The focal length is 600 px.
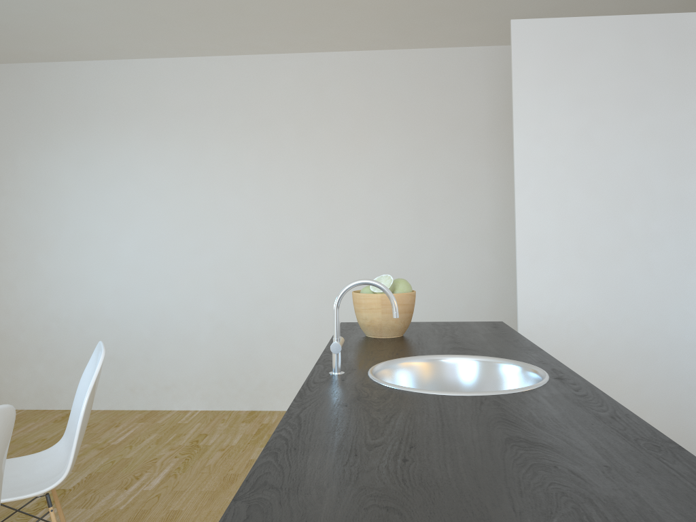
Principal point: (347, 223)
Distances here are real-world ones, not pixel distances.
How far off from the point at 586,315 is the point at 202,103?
3.13m

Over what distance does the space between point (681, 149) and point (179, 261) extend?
135 inches

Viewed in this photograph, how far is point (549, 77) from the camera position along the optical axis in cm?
311

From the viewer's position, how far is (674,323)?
303 cm

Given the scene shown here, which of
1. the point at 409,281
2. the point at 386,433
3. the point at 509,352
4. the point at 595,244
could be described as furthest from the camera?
the point at 409,281

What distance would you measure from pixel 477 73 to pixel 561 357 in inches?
90.6

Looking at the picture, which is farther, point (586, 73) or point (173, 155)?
point (173, 155)

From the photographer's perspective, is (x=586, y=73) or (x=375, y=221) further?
(x=375, y=221)

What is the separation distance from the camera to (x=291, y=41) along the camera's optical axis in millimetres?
4312

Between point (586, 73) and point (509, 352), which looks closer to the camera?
point (509, 352)

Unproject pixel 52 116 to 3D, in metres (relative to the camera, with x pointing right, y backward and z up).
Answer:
(-2.31, -4.71, 0.83)

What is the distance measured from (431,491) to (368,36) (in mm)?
3884

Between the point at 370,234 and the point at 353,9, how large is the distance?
1616 millimetres

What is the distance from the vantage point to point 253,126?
4593mm

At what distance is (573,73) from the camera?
310 centimetres

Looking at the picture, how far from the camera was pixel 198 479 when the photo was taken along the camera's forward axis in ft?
10.5

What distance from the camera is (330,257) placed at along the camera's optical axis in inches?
178

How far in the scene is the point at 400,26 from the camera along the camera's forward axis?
4047 millimetres

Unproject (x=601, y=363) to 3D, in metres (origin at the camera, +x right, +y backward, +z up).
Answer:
(1.28, -3.05, -0.71)

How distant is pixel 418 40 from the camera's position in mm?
4338

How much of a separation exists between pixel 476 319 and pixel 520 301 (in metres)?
1.38

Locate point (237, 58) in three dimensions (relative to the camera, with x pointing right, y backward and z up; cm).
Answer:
(-85, -462, 127)

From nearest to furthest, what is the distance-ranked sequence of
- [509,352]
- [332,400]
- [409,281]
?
[332,400] < [509,352] < [409,281]
